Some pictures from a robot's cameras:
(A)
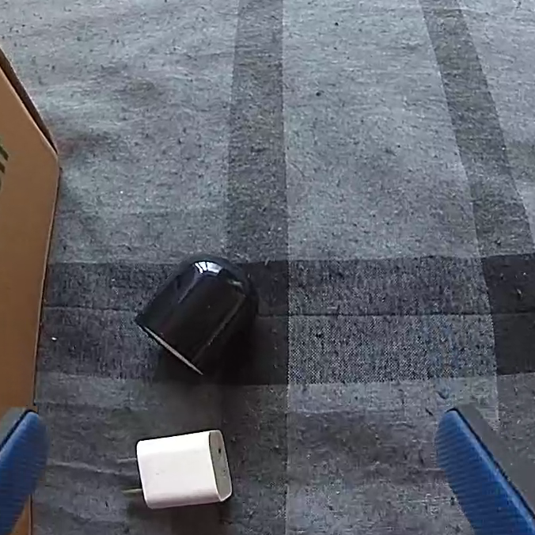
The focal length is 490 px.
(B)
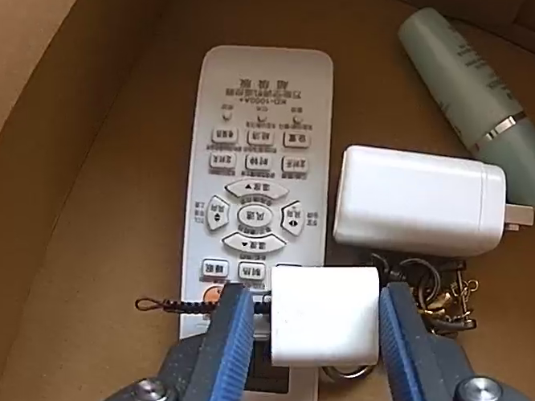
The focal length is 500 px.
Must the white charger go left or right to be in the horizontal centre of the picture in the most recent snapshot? left
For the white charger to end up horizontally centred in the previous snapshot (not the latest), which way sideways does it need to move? right
